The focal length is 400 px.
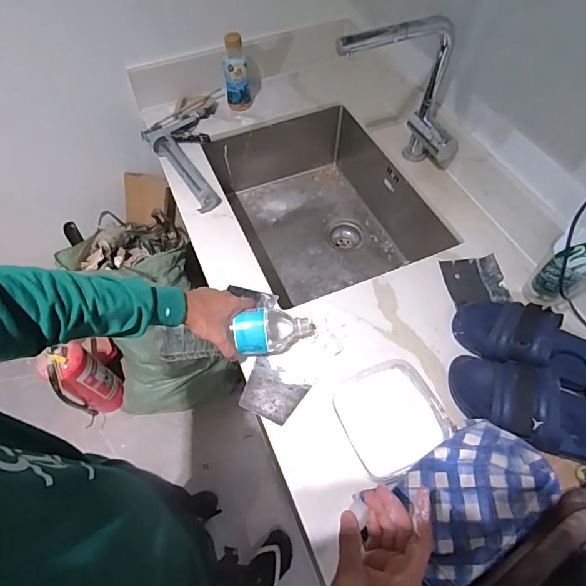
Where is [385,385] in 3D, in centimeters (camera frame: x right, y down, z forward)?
(14.9, 15.1, 65.4)

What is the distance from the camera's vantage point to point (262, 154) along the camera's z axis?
1279 millimetres

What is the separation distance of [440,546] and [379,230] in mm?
801

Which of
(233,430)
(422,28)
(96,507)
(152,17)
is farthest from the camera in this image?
(233,430)

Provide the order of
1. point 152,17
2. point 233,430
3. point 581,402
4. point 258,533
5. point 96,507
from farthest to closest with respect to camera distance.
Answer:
point 233,430, point 258,533, point 152,17, point 581,402, point 96,507

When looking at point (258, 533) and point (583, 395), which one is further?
point (258, 533)

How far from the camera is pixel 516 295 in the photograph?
75.9cm

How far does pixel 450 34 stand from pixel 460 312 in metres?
0.499

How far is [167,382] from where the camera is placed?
1.377 meters

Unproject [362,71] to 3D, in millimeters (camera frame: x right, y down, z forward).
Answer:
(179, -582, 1070)

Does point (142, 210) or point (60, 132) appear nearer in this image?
point (60, 132)

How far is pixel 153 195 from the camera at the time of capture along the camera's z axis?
125.5 cm

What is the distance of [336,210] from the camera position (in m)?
1.174

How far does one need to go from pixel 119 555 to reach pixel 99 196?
1.131 meters

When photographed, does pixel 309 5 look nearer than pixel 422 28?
No

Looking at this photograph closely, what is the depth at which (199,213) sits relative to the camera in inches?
33.72

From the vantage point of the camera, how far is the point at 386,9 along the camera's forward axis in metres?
1.088

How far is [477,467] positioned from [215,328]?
1.334 feet

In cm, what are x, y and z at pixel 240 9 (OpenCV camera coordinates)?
(-13.6, -72.8, 103.3)

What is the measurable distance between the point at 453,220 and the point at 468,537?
0.604 metres

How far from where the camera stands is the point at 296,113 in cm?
107.4

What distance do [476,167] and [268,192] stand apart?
576mm

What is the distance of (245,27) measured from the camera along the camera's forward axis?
108.2cm
